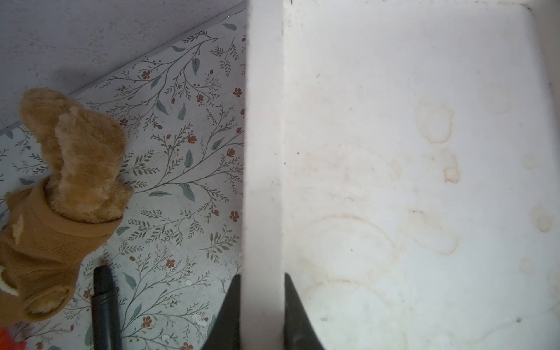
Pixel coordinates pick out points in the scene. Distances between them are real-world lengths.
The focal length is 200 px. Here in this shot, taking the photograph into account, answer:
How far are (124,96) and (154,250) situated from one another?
26.3 centimetres

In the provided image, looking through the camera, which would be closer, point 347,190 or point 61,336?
point 347,190

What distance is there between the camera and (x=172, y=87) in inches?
14.07

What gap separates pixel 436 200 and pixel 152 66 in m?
0.45

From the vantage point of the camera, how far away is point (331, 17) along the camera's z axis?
11.7 cm

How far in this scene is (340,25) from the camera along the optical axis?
0.12 meters

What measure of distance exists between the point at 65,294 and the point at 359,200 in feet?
1.14

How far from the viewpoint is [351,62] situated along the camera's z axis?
0.378 feet

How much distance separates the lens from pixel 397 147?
111 millimetres

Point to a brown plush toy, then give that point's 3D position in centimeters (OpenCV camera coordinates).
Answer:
(60, 197), at (-26.0, 2.8, 24.2)

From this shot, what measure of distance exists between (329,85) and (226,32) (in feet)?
1.13

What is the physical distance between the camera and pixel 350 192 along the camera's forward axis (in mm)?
109

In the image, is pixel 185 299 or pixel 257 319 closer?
pixel 257 319

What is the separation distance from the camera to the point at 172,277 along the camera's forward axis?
0.32 m

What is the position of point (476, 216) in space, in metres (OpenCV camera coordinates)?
(0.113, 0.022, 0.107)

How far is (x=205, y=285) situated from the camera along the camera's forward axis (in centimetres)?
31.6

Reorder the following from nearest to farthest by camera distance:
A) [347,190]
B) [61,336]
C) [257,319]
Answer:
[257,319] → [347,190] → [61,336]

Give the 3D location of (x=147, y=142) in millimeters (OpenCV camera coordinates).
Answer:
(-215, -50, 345)
